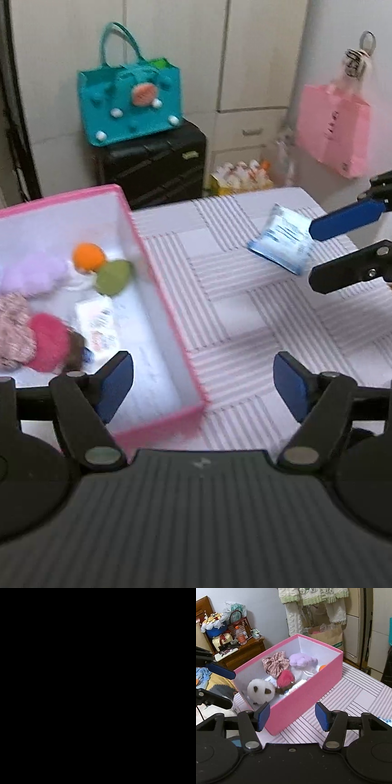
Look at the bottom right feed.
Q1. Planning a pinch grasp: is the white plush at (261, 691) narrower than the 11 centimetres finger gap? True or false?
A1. true

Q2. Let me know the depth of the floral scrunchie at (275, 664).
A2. approx. 41.6 centimetres

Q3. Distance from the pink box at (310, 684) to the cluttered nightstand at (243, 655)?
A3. approx. 91.7 centimetres

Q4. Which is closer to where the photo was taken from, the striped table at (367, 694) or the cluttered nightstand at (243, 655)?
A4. the striped table

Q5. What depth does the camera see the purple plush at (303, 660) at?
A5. approx. 39.7 centimetres

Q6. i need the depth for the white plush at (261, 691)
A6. approx. 36.9 centimetres

